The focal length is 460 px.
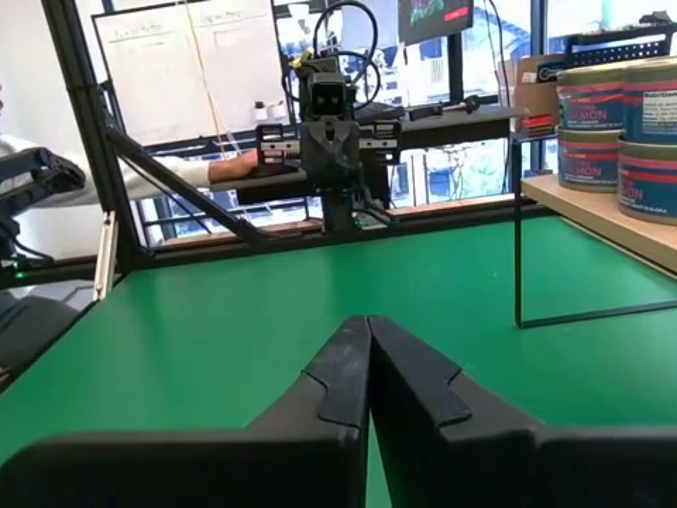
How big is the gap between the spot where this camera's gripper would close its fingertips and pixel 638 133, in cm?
25.6

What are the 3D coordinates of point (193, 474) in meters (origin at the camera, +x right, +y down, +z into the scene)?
(-0.011, 0.017, 0.035)

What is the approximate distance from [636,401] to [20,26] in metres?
3.136

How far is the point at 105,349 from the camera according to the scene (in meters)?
0.538

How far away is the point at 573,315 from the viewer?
0.480 metres

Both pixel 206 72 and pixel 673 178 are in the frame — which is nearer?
pixel 673 178

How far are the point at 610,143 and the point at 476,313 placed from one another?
229 mm

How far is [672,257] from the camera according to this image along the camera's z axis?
0.777 ft

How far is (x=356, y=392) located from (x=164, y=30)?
378.0cm

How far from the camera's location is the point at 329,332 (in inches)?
20.16

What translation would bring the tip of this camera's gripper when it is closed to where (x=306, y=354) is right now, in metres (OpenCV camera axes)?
(-0.041, 0.085, 0.361)

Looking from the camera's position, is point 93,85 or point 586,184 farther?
point 93,85

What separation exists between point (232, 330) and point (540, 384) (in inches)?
13.32

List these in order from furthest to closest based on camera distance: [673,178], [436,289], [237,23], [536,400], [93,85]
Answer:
1. [237,23]
2. [93,85]
3. [436,289]
4. [536,400]
5. [673,178]

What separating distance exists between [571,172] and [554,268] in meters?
0.256

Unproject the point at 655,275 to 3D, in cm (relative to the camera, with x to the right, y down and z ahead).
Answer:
(37.4, 2.6, 54.4)

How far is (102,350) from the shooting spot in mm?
534

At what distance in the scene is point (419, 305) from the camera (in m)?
0.546

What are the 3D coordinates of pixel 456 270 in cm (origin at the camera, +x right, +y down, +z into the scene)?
(16.1, 2.2, 63.3)

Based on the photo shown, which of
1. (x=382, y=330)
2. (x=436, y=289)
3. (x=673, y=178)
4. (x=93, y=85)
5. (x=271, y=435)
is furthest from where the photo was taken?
(x=93, y=85)

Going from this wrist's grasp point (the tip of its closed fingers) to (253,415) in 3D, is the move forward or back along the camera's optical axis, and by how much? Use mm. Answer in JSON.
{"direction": "forward", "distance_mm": 277}

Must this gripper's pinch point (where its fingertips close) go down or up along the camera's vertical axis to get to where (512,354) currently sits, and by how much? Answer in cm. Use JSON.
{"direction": "down", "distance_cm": 7.5}

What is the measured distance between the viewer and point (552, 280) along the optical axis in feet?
1.861

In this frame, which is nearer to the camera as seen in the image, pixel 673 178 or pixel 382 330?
pixel 382 330

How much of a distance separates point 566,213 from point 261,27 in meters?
3.308

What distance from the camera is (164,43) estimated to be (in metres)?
3.265

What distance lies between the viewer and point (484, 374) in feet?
1.319
